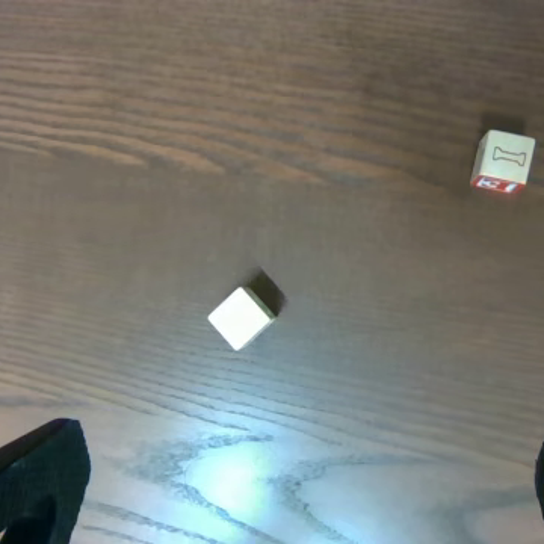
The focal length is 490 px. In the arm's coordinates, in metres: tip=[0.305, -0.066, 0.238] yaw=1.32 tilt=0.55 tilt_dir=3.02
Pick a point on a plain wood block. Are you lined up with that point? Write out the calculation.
Plain wood block: at (241, 316)
Going straight down, the gripper lands at: (332, 351)
Error right in the image ~ -0.059 m
Error up in the image ~ 0.023 m
Image right, in the arm's axes = (cos(yaw), sin(yaw)) = (cos(1.32), sin(1.32)) = (0.248, 0.969)
Image up, in the arm's axes = (-sin(yaw), cos(yaw)) = (-0.969, 0.248)
Move = error right * image right + error up * image up = -0.059 * (0.248, 0.969) + 0.023 * (-0.969, 0.248) = (-0.037, -0.051) m
Goal = tip + move = (0.305, -0.066) + (-0.037, -0.051) = (0.268, -0.117) m
Length of the move = sqrt((-0.037)**2 + (-0.051)**2) = 0.063 m
Lined up (within 0.02 m)? 0.063 >= 0.02, so no
